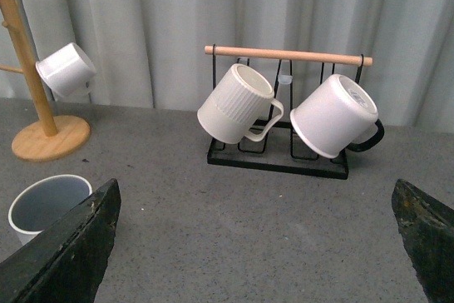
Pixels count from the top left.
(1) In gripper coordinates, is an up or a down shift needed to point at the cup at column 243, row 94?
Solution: To aim directly at the cup at column 243, row 94, the end effector must shift, in its own frame, down.
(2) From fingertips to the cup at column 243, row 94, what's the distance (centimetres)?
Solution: The cup at column 243, row 94 sits 35.8 centimetres from the gripper's fingertips.
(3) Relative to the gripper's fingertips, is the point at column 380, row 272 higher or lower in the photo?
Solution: In the photo, the point at column 380, row 272 appears lower than the gripper's fingertips.
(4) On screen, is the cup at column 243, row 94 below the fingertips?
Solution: No.
